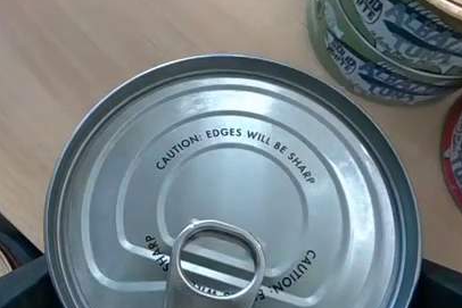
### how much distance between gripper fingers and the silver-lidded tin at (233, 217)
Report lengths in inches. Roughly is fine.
1 inch.

